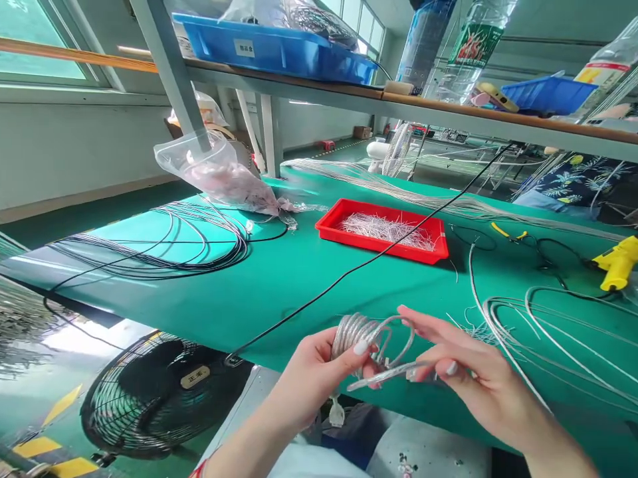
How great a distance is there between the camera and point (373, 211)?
0.704m

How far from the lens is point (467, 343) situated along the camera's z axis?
0.575 ft

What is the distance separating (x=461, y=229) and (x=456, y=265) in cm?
25.7

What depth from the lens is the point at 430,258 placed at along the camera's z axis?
0.520 metres

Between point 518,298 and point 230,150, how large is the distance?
91.5 centimetres

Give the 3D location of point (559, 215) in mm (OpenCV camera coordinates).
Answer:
(1195, -154, 866)

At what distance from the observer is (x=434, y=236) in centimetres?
65.7

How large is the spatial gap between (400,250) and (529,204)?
3.613 ft

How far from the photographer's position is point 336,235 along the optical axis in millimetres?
587

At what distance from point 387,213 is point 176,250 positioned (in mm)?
586

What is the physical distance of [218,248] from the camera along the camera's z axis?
56.4cm

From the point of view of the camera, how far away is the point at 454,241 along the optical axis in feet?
2.153

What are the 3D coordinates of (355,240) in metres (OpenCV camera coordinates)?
(0.100, 0.005, 0.565)

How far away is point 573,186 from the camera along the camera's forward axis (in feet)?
2.688

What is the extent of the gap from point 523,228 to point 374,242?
0.742m

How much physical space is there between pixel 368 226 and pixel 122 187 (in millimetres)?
2622

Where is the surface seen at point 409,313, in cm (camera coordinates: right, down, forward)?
(9.8, 10.6, 21.7)

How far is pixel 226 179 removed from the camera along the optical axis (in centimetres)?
65.0
